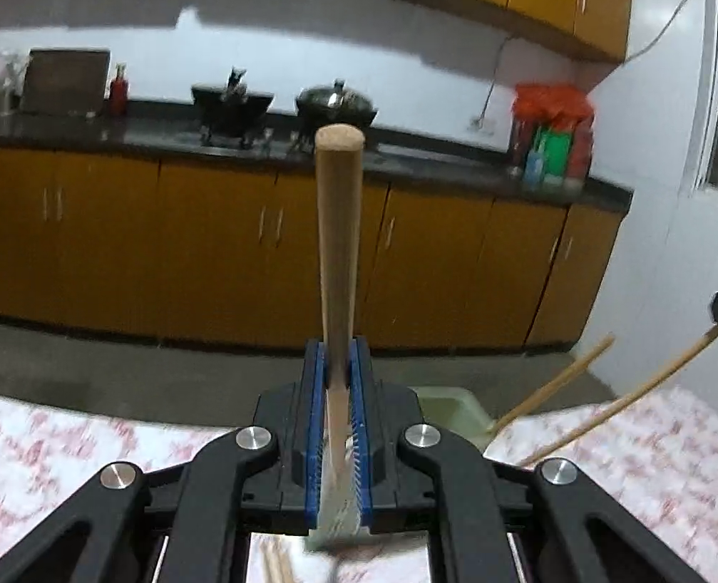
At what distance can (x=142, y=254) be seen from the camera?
4.477 feet

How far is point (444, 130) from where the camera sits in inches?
79.14

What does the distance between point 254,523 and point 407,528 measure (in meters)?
0.028

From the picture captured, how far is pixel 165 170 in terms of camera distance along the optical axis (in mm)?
1264

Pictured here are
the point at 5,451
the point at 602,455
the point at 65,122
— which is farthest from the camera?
the point at 65,122

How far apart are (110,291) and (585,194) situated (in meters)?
2.018

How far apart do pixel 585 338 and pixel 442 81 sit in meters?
1.463

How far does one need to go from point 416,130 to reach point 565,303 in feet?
3.570

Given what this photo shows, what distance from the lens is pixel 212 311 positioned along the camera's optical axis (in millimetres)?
1520

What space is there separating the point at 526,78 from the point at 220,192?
1.675m

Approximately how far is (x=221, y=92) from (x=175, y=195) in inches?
15.53

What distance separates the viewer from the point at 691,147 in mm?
1400

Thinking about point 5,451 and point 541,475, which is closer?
point 541,475

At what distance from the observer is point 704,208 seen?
1362 millimetres

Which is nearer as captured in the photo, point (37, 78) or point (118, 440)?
point (118, 440)

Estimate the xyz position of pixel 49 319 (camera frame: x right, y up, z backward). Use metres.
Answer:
(-1.171, -0.142, -1.379)

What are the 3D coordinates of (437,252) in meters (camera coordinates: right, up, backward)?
(0.294, 0.143, -1.630)

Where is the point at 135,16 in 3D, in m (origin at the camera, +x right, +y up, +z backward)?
(-0.965, 1.168, -1.445)

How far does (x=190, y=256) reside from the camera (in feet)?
4.628

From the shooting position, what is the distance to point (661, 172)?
156.8 centimetres

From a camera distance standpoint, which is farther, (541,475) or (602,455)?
(602,455)

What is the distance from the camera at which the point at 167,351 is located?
1.543 metres

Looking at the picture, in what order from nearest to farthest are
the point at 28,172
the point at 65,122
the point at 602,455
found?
1. the point at 602,455
2. the point at 28,172
3. the point at 65,122
